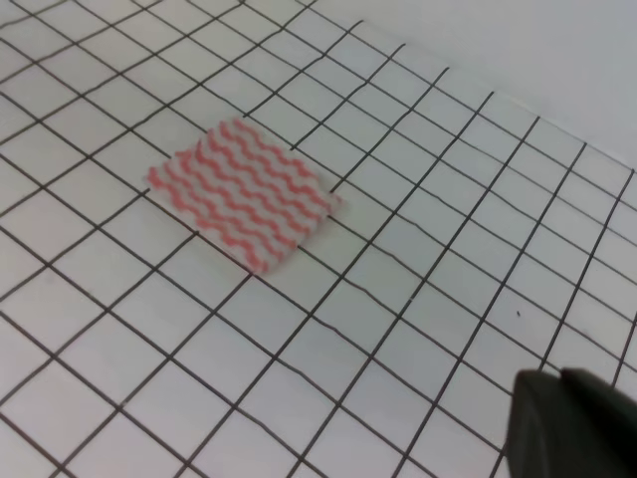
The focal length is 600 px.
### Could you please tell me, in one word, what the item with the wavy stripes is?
Cloth

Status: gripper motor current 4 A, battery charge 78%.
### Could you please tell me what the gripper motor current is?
The gripper motor current is 4 A.

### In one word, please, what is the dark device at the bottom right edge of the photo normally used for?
Gripping

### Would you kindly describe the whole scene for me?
A small pink-and-white cloth with a wavy pattern lies on a white surface marked with a grid of dark lines. A plain pale area is visible at the top right, and part of a dark gripper shows in the bottom right corner. The rest of the surface is mostly empty.

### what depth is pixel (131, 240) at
0.387 metres

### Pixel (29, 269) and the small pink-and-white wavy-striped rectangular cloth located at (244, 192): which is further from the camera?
The small pink-and-white wavy-striped rectangular cloth located at (244, 192)

